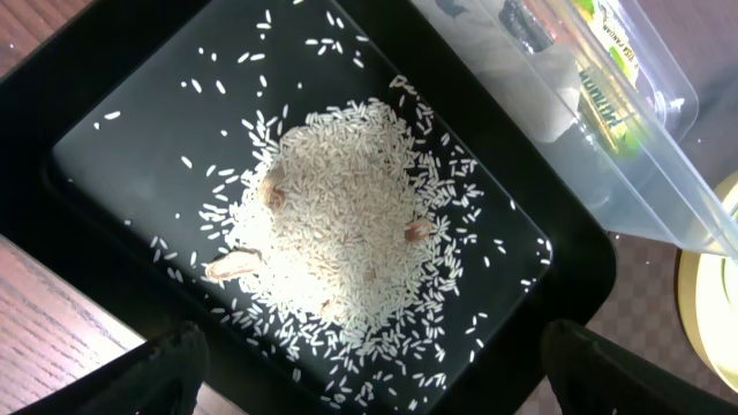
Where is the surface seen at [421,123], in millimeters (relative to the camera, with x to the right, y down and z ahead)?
(29, -49, 218)

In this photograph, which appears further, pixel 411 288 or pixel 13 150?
pixel 411 288

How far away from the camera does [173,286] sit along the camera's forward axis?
0.627ft

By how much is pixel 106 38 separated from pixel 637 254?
0.331 metres

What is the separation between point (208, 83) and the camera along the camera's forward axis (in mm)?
190

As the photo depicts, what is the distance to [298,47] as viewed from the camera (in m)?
0.199

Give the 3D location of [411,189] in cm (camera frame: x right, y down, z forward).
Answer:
(2.2, -1.1, 21.8)

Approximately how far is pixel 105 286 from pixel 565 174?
241 mm

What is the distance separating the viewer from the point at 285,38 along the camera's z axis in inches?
7.77

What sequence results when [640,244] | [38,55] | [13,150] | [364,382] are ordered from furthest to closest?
[640,244] > [364,382] > [13,150] > [38,55]

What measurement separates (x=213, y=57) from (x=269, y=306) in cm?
13.3

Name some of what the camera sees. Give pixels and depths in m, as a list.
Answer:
- rice (347, 219): 0.209 m
- black tray (140, 151): 0.184 m

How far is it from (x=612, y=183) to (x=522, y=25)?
9.1 cm

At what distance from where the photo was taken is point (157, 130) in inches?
7.29

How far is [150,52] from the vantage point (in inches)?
7.12

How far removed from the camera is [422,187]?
220 mm

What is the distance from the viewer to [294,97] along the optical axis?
20.0cm

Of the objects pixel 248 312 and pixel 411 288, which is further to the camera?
pixel 411 288
